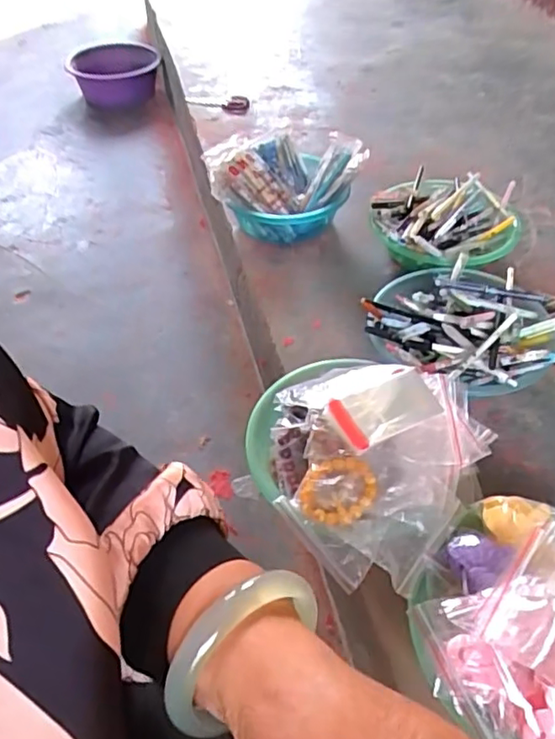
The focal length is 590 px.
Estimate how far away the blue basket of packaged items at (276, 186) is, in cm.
103.2
